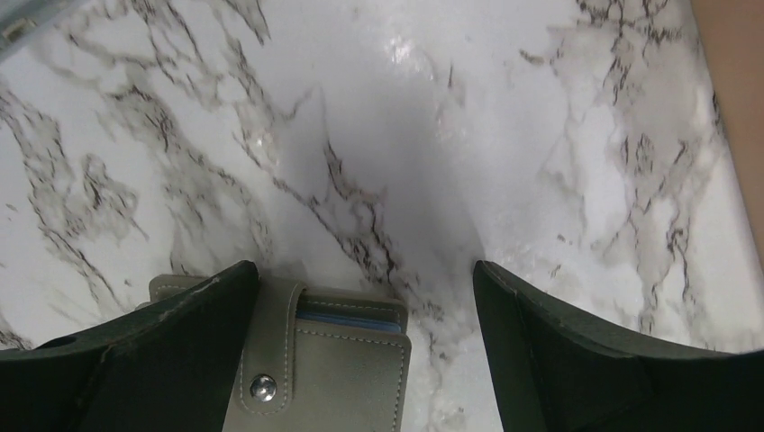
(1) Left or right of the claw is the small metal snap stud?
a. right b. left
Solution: b.
